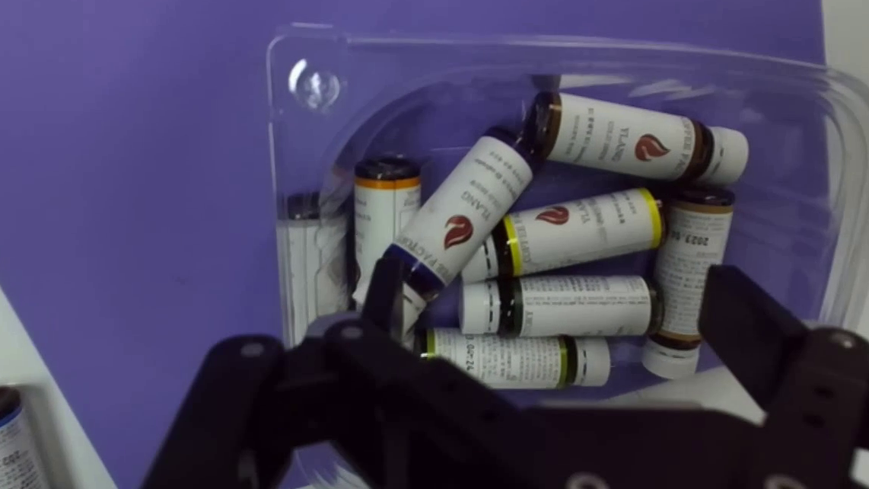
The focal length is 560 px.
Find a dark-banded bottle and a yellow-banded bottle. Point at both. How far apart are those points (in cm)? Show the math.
Dark-banded bottle: pixel (581, 308), depth ≈ 21.1 cm
Yellow-banded bottle: pixel (581, 231), depth ≈ 20.1 cm
Gap in the image plane ≈ 2.9 cm
Depth gap = 21.1 - 20.1 = 1.0 cm
Total distance = sqrt(gap in the image plane^2 + depth gap^2) = sqrt(2.9^2 + 1.0^2) = 3.1 cm
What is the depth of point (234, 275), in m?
0.22
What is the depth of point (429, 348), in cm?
21.4
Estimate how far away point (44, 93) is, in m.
0.19
